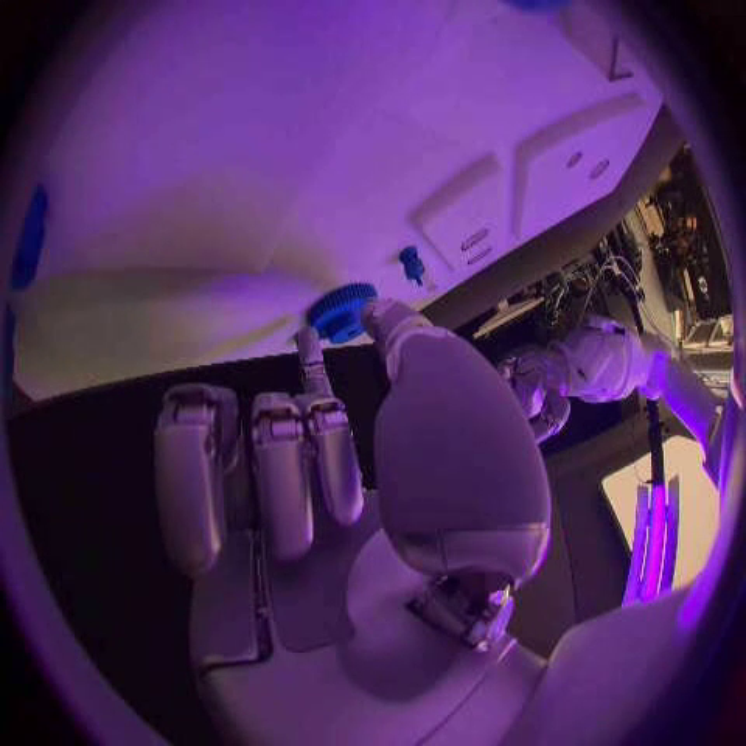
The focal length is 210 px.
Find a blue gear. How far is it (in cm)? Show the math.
Position in the image: (338, 317)
Opposite edges: (334, 291), (356, 336)
Apparent size = √((356 − 334)² + (336 − 291)²) = 50 px
Actual size ≈ 3.9 cm
Depth = focal length × actual size / apparent size = 210 × 3.9 / 50 = 16.4 cm
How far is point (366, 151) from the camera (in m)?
0.057
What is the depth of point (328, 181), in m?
0.062
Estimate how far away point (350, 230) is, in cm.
9.4
